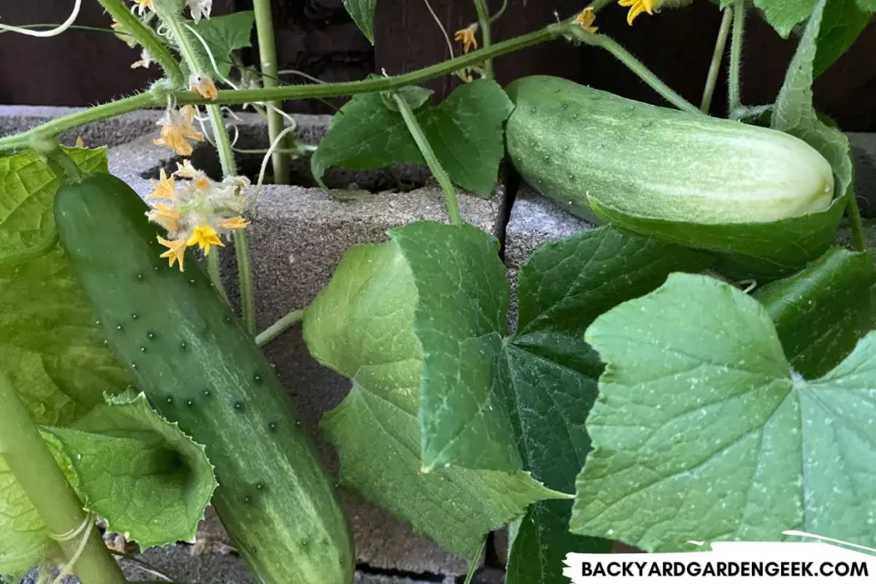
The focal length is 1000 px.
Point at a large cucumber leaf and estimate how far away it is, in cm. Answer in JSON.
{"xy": [391, 408], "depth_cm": 46.5}
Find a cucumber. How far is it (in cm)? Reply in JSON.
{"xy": [659, 160], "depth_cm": 48.0}
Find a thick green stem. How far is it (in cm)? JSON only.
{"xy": [431, 158], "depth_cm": 51.8}
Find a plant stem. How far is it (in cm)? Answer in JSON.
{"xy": [635, 68], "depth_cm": 53.0}
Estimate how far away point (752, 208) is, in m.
0.449
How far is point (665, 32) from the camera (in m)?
0.651
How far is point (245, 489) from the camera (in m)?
0.474
